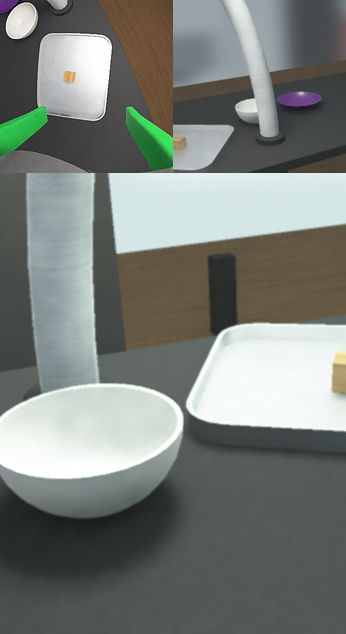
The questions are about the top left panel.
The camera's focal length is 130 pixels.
Operator: What's the distance to the block @ (69, 76) from the camera position, in cm?
Robot: Around 40.8 cm
Operator: please estimate depth for the bowl @ (21, 21)
Give it in cm.
Robot: Around 43.9 cm
Operator: Along the viewing direction, how far away is pixel (106, 11), in cm?
Robot: Around 120.9 cm
